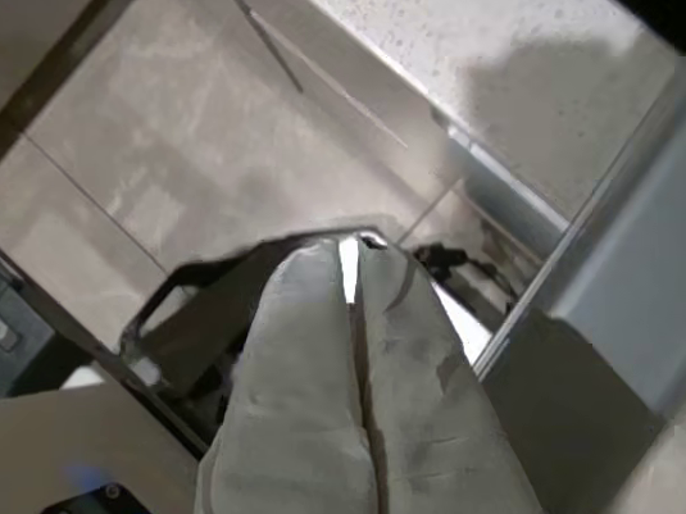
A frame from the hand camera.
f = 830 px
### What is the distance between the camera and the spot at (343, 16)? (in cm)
46.7

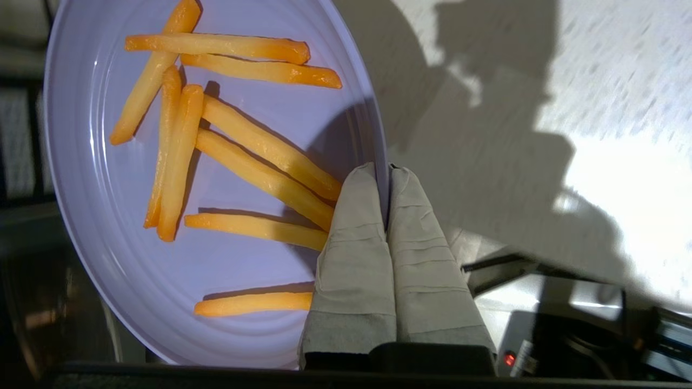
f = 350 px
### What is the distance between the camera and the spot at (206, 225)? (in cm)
16.4

